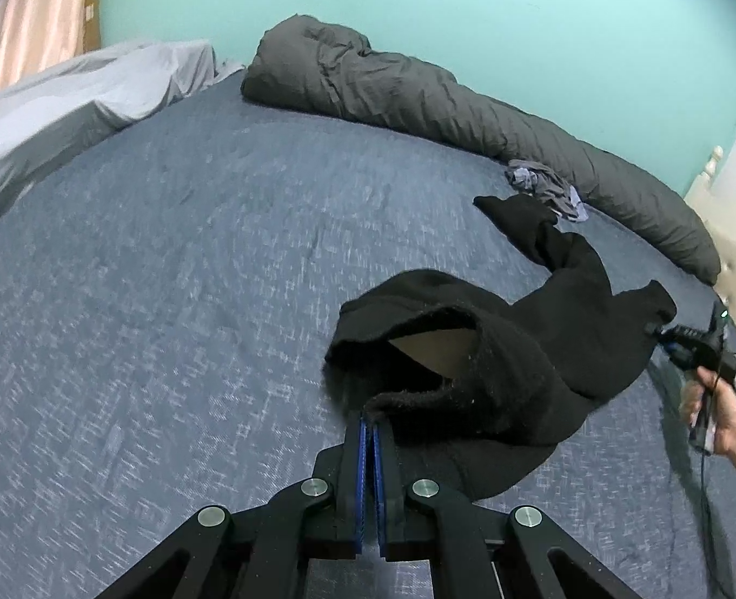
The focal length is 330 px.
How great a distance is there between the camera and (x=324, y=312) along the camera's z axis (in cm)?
28.6

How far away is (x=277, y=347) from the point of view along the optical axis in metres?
0.248

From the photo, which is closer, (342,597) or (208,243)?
(342,597)

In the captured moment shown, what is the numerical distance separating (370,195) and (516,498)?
16.04 inches

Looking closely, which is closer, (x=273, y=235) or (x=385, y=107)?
(x=273, y=235)

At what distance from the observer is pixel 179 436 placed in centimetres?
17.8

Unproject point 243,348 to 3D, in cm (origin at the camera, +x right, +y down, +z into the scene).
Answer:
(-9.4, 3.6, 23.9)

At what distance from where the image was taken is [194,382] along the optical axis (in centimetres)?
20.8

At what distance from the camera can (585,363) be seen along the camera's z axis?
284mm

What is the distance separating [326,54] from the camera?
0.599 metres

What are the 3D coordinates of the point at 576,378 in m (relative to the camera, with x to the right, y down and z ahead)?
(0.201, 0.071, 0.270)

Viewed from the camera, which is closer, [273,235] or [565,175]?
[273,235]

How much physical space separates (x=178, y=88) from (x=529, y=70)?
103.4 cm

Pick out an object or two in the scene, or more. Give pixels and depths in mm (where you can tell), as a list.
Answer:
- grey duvet (419, 98): 634 mm
- blue bedsheet (176, 287): 260 mm
- black garment (479, 363)

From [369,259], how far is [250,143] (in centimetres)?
33.7

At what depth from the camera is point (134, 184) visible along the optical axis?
35.7 centimetres

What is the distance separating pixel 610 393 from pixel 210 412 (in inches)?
15.25

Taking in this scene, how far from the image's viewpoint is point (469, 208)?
0.516 meters
